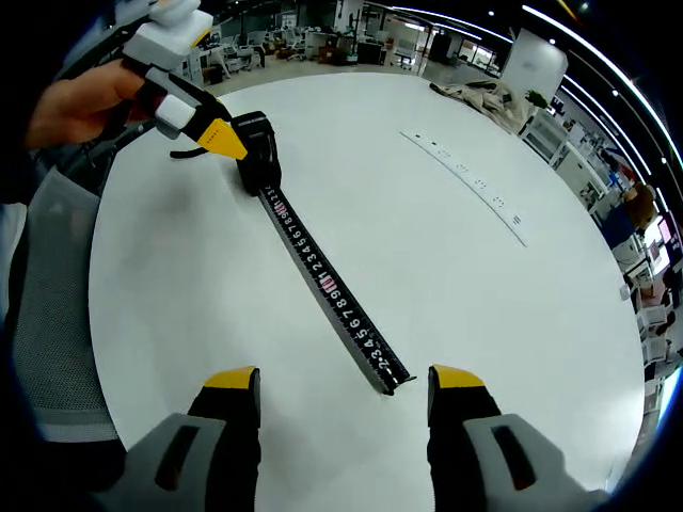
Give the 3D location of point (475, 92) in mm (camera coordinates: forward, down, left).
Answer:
(626, -719, -547)

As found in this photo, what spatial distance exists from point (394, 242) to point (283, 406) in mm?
188

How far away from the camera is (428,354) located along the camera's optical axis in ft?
0.589

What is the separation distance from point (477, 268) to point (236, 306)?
256mm

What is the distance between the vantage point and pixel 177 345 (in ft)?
0.506

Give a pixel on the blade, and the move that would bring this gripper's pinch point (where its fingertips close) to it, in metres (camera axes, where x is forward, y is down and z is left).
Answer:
(321,282), offset (0.067, -0.045, 0.024)

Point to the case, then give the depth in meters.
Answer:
(257, 144), 0.198 meters

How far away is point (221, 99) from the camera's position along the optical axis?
0.412m

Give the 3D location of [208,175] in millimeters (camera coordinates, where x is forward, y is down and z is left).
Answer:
(258, -123, 192)

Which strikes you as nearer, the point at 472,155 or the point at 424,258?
the point at 424,258

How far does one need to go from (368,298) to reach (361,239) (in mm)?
63

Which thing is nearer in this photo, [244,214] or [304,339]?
[304,339]

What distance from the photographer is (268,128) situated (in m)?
0.197

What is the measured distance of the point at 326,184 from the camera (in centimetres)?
26.4

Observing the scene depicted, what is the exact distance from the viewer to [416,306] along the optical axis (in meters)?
0.201

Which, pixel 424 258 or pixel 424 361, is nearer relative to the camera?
pixel 424 361

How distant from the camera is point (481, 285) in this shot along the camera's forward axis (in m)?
0.220

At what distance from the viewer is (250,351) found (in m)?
0.165

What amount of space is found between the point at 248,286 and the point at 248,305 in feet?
0.060
